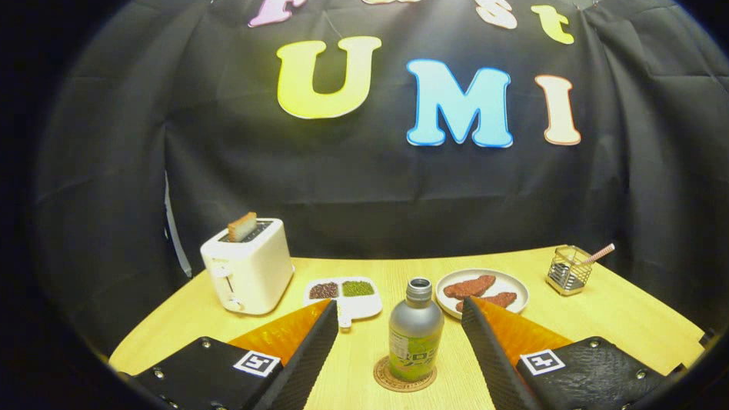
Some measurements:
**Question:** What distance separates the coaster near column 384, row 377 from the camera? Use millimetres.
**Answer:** ~277 millimetres

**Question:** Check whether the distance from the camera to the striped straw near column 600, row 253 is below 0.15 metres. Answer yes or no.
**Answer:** No

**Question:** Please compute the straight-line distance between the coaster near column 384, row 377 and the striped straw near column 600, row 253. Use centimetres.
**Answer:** ~49.9 centimetres

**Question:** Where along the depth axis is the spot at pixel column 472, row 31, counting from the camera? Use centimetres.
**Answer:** ~61.5 centimetres

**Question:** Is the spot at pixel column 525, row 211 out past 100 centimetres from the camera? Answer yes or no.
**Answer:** No

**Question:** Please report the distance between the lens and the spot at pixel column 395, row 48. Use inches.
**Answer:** ~25.3 inches

